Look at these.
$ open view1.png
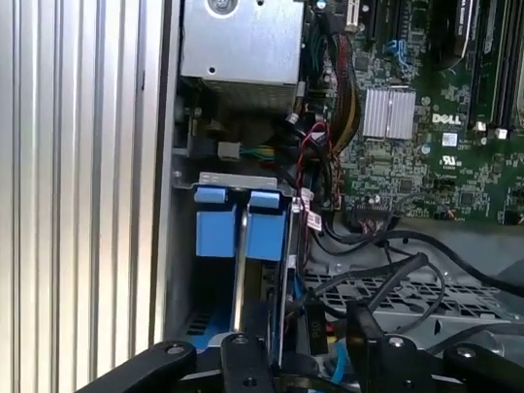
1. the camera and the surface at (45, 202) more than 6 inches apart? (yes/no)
yes
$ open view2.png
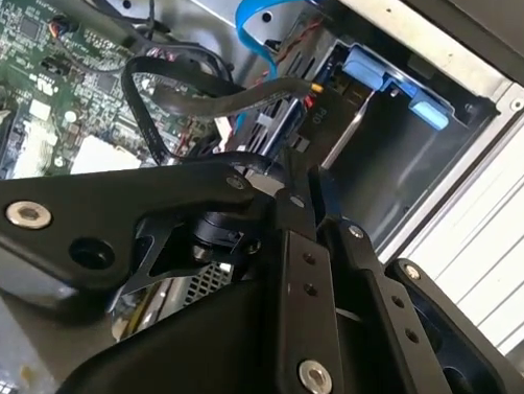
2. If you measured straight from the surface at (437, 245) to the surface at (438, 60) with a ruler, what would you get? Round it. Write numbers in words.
eleven inches
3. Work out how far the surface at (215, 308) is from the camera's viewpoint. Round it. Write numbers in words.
three inches
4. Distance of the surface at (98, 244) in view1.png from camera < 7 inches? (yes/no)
no
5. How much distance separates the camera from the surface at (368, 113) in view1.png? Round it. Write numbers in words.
thirteen inches
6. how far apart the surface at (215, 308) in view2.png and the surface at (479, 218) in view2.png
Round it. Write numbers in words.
thirteen inches
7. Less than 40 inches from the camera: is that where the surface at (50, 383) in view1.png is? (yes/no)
yes
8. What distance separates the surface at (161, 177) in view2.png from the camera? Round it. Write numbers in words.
four inches
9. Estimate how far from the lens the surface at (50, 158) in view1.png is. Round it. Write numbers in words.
fifteen inches
